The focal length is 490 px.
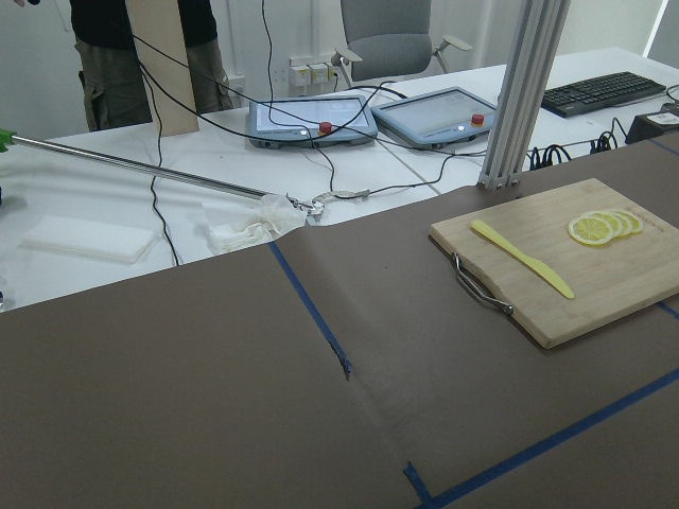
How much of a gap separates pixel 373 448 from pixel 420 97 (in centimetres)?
104.5

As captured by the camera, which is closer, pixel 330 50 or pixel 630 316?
pixel 630 316

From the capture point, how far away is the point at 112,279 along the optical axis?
0.778 metres

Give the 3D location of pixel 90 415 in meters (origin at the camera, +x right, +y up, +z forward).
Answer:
(-0.241, -0.152, 0.475)

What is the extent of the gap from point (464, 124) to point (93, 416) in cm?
100.1

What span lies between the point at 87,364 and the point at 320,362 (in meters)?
0.247

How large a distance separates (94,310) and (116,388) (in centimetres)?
12.4

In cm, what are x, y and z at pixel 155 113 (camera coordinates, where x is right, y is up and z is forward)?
(-41.7, 32.4, 111.5)

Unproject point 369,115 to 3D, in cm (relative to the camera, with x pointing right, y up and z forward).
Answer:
(7.2, 34.6, 120.0)

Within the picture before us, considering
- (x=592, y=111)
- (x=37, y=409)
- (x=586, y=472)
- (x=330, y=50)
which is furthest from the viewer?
(x=330, y=50)

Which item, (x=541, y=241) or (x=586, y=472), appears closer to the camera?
(x=586, y=472)

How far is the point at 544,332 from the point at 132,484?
44.1 cm

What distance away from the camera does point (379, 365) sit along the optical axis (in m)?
0.531

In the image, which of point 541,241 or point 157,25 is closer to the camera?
point 541,241

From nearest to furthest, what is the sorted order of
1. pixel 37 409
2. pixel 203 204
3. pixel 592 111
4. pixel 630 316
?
1. pixel 37 409
2. pixel 630 316
3. pixel 203 204
4. pixel 592 111

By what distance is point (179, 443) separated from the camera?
17.91 inches

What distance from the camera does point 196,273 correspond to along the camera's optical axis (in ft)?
2.086

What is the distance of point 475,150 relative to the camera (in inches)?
44.99

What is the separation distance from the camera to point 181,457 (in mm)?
445

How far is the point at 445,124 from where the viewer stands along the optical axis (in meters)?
1.178

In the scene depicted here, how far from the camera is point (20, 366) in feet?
1.693

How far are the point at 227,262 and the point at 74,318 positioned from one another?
0.189 m

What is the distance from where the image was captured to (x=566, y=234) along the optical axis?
691 mm
